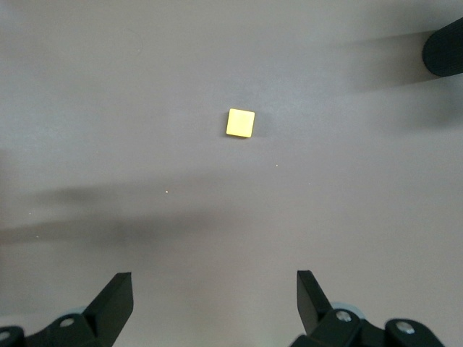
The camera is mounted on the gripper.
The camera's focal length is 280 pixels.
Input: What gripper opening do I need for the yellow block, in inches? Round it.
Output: 2
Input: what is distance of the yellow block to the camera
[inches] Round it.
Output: 21
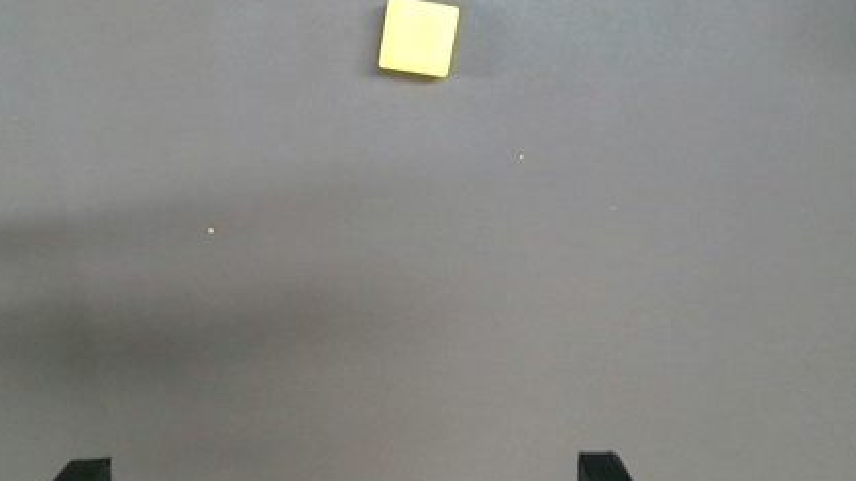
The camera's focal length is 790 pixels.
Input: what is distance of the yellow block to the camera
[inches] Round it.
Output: 21
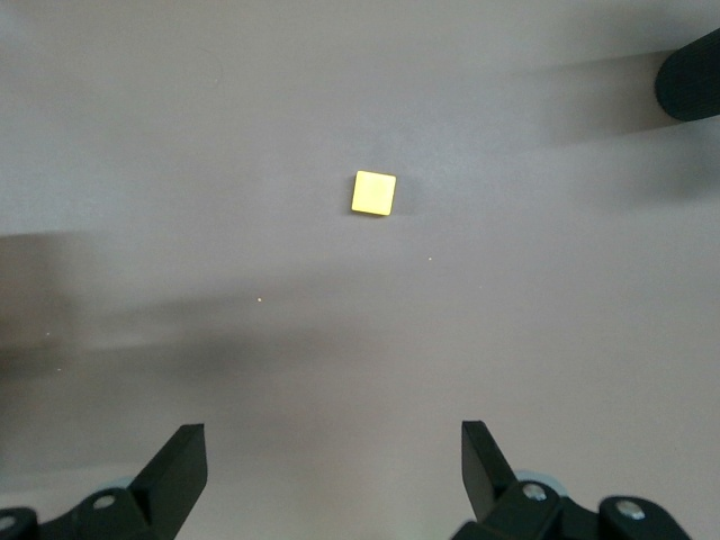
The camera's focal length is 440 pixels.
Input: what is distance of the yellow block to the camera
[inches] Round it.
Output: 21
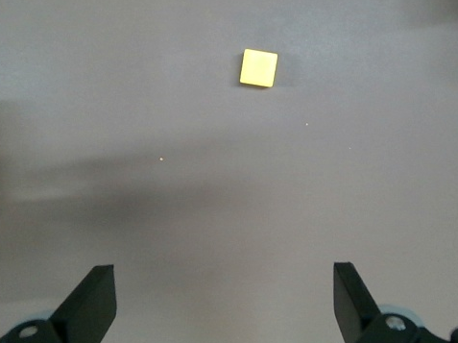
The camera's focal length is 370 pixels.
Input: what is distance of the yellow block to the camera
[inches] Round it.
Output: 21
